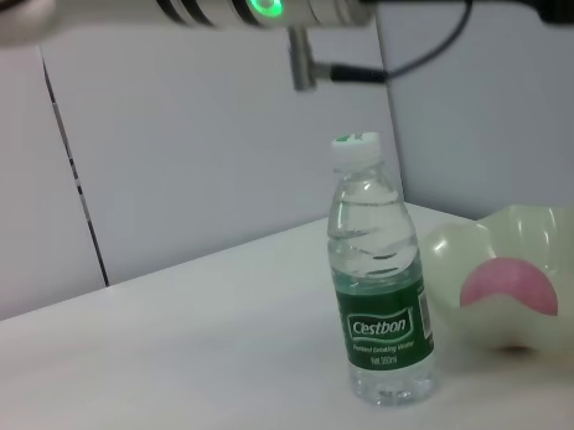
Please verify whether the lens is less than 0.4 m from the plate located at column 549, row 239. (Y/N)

N

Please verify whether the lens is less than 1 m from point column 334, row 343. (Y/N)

Y

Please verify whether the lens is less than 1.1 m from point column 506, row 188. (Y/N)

Y

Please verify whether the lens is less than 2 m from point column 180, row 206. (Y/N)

Y

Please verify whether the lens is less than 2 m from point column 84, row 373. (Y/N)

Y

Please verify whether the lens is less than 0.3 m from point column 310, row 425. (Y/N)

N

